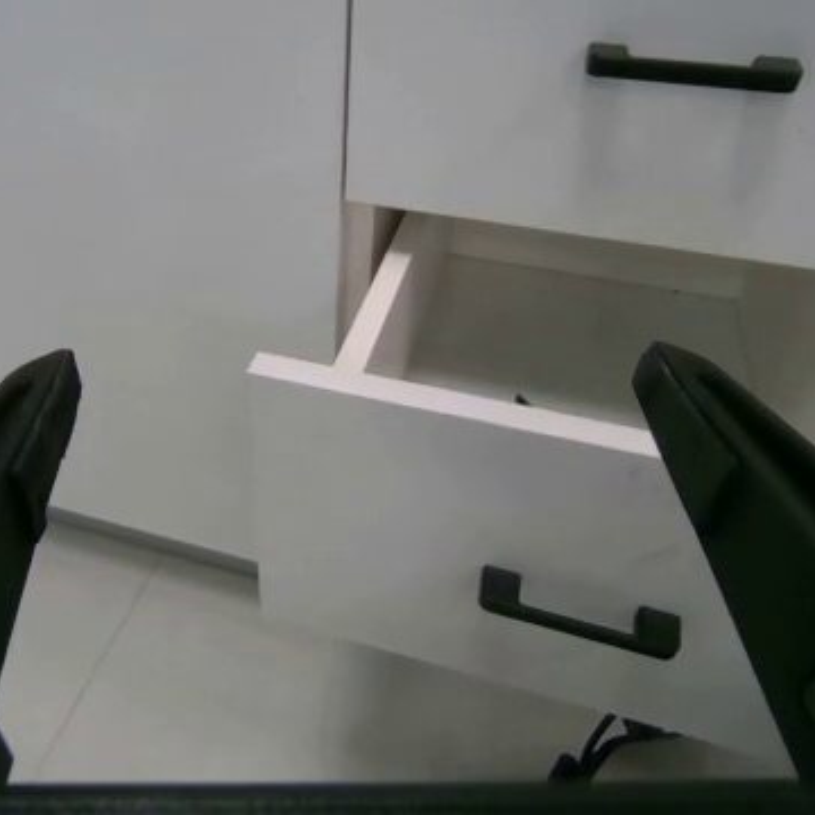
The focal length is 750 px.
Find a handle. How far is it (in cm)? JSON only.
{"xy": [773, 75], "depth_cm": 37.3}
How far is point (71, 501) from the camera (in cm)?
81.2
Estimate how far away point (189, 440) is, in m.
0.695
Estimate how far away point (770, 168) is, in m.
0.417
